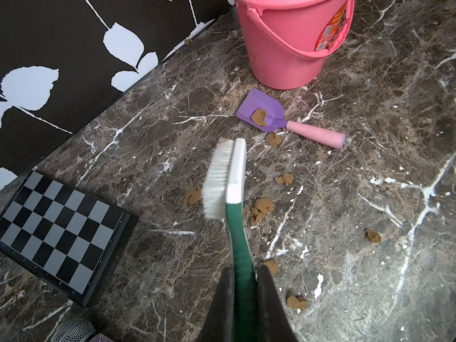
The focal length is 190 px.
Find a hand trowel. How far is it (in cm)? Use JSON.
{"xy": [258, 100], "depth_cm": 38.5}
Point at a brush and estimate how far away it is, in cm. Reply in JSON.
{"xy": [224, 183], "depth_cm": 13.2}
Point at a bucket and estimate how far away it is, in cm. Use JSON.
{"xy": [290, 30], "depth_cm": 26.4}
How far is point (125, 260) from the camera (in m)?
0.336
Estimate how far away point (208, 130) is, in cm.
40.4
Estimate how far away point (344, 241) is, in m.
0.290
